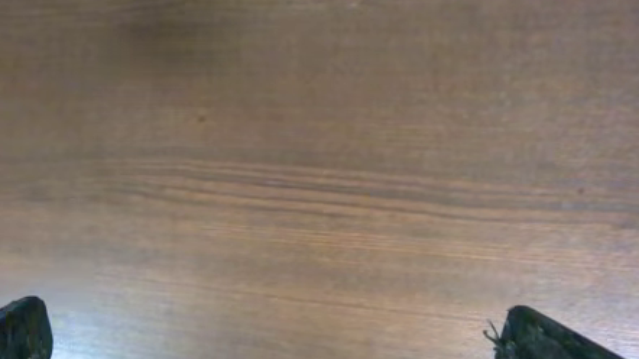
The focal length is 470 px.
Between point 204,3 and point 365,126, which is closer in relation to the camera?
point 365,126

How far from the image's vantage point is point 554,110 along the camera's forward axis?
35.3 cm

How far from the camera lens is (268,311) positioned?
0.38 m

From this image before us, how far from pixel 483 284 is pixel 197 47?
30.3 cm

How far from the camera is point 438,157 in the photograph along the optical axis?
1.197ft

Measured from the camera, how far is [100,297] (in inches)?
16.00

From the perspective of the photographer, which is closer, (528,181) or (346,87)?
(528,181)

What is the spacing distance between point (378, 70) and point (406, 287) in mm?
170

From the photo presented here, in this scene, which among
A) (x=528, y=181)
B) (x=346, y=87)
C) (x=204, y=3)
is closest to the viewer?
(x=528, y=181)

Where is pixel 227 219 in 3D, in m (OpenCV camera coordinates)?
(-0.077, 0.033, 0.391)

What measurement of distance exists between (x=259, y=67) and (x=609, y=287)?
0.30m

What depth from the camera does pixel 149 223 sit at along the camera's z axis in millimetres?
403

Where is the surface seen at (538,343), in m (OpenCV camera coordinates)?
(0.038, 0.028, 0.087)

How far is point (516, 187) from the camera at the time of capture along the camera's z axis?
354mm

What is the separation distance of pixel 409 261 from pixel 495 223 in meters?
0.07

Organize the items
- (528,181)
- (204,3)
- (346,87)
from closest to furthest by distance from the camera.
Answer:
1. (528,181)
2. (346,87)
3. (204,3)

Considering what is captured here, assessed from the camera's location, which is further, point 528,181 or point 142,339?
point 142,339

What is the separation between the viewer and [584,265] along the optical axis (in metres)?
0.34

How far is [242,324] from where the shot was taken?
1.255ft

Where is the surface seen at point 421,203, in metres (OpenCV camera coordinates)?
(0.076, 0.018, 0.365)

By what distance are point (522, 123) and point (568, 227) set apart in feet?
0.26

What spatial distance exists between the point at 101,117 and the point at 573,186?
39.3 centimetres

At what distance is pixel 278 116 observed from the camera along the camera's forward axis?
390mm
